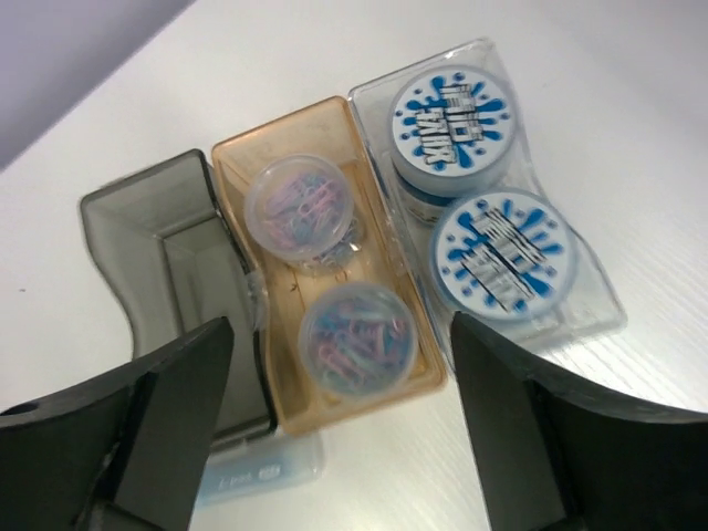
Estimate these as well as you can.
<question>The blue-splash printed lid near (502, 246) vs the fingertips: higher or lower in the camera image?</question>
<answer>Higher.</answer>
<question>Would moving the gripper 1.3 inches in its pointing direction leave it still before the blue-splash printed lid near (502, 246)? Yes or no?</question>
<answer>Yes.</answer>
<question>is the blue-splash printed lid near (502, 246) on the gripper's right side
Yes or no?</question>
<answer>Yes.</answer>
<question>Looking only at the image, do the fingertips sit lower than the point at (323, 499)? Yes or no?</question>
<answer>No.</answer>
